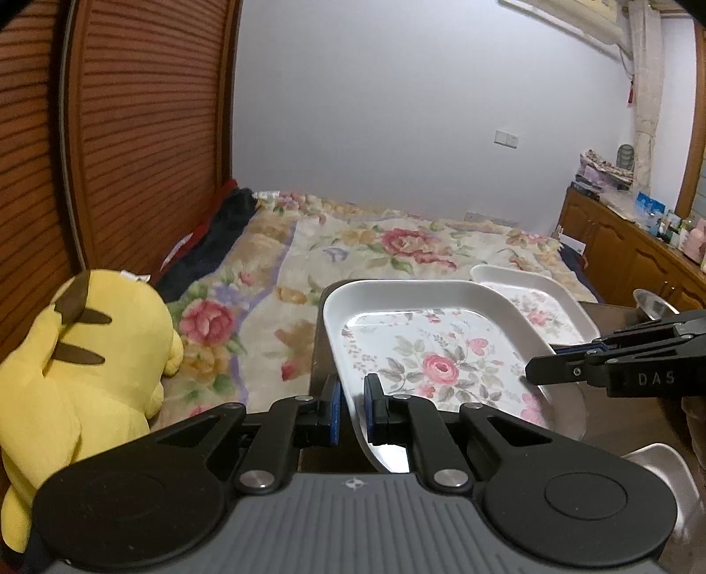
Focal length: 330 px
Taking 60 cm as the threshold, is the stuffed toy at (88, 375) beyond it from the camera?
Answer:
no
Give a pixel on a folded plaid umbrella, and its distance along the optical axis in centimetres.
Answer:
I'd need a view that shows the folded plaid umbrella, and this one doesn't.
